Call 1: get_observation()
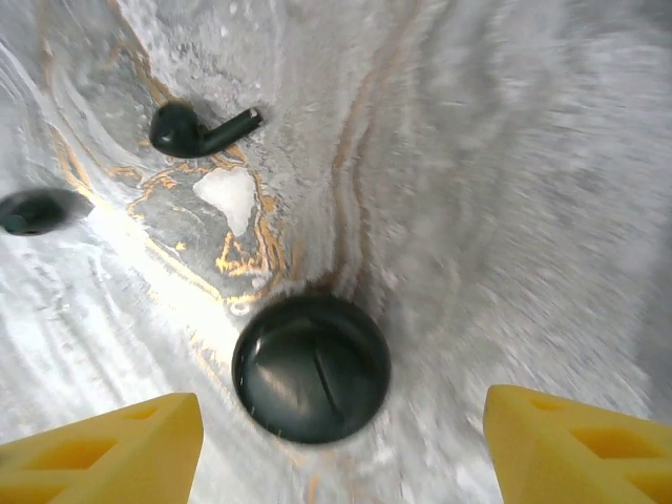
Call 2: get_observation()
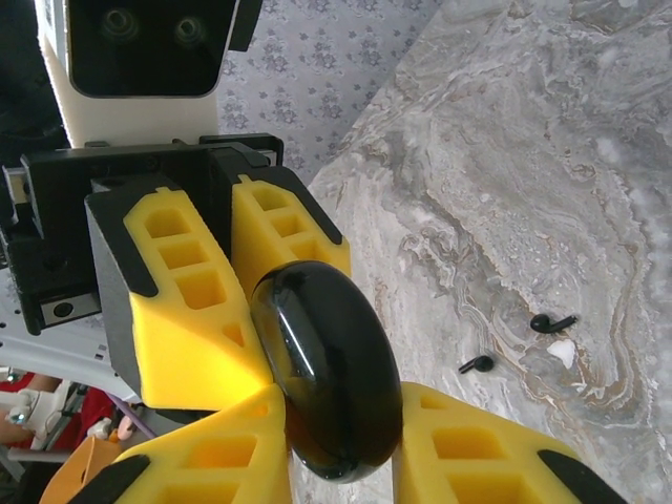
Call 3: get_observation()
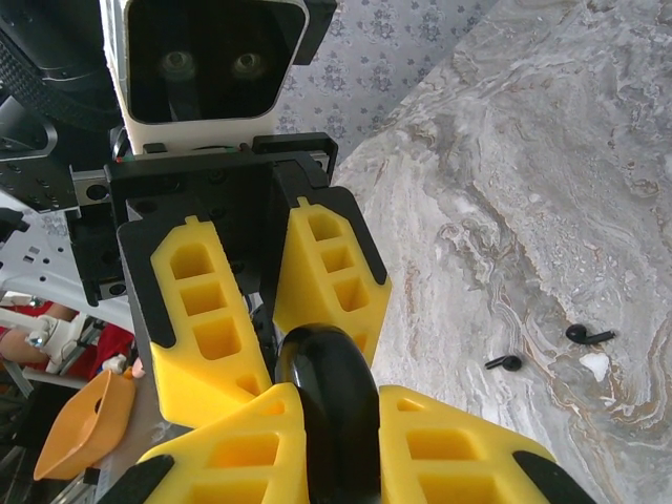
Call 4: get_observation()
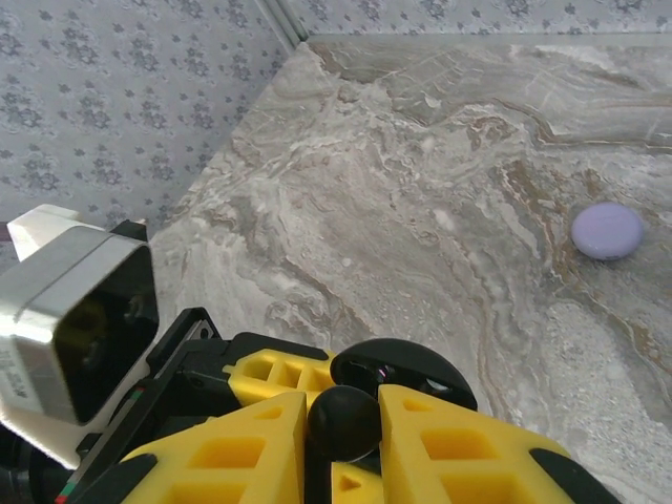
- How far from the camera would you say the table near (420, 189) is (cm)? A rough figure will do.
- 46 centimeters
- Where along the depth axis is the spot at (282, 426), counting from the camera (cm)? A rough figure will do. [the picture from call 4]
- 7 centimeters
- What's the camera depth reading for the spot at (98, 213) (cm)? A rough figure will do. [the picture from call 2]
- 10 centimeters
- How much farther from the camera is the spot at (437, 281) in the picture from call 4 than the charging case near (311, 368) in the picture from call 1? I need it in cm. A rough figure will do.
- 28 centimeters
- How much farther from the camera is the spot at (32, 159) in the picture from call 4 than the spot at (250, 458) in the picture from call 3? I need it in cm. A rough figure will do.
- 47 centimeters
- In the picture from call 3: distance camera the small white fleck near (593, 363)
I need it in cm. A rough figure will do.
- 31 centimeters
